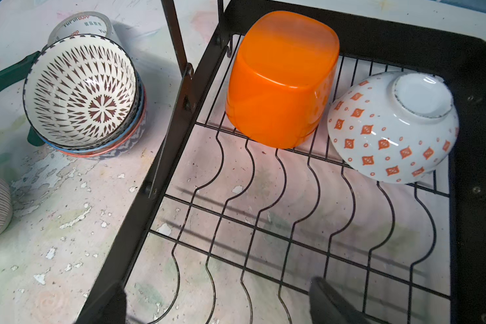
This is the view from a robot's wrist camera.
sideways + vertical offset from gripper axis to the black-and-white patterned bowl located at (82, 94)
(Unit: millimetres) Just the number. Positive means right and down.
Answer: [-156, -37]
From the wrist cam's point of view, where is the white tape roll located at (85, 25) relative to the gripper's aim, horizontally and vertically, in millimetres? Just the number. Use signs: + is right and down.
Answer: [-194, -112]
For alignment with the dish rack located at (474, 60), how should the TCP move across and up or down in its own frame, in millimetres? Just the number. Count right and down as positive.
Answer: [282, -75]
What is the distance that the fingertips are from the orange bowl located at (279, 83), in millimetres? Just the number.
Answer: 160
